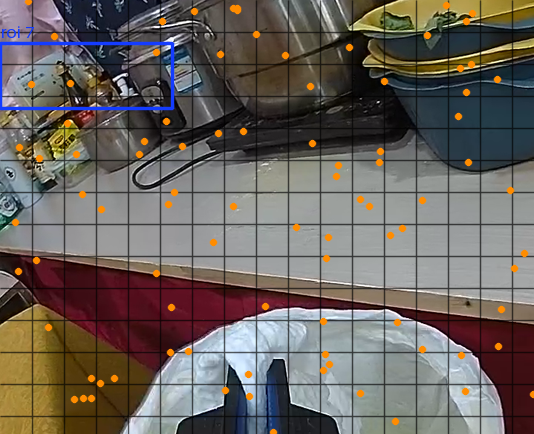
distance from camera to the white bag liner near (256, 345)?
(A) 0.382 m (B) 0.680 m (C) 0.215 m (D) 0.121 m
(D) 0.121 m
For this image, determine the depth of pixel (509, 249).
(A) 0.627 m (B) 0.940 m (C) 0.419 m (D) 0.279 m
(D) 0.279 m
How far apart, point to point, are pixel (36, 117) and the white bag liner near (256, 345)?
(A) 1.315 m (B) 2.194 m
(A) 1.315 m
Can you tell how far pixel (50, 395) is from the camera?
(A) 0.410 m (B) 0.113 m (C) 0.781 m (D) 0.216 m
(A) 0.410 m
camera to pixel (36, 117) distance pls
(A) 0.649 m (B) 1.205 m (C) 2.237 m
(B) 1.205 m
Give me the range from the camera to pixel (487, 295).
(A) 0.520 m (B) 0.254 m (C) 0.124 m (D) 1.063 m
(B) 0.254 m
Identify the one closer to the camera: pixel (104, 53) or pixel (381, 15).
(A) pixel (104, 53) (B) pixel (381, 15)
(B) pixel (381, 15)
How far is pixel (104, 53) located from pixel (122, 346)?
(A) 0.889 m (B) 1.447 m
(A) 0.889 m
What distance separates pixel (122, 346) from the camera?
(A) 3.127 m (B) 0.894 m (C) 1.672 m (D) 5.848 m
(B) 0.894 m
